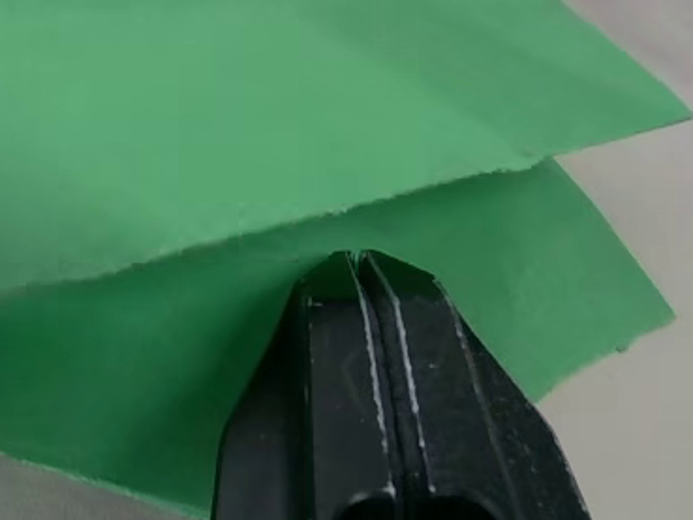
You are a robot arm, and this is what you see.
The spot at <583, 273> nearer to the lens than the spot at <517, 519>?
no

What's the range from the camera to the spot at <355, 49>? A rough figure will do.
roughly 4 inches

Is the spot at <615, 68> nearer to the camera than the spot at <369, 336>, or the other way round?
the spot at <369, 336>

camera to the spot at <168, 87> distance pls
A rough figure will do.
roughly 4 inches

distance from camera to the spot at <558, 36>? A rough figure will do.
roughly 6 inches

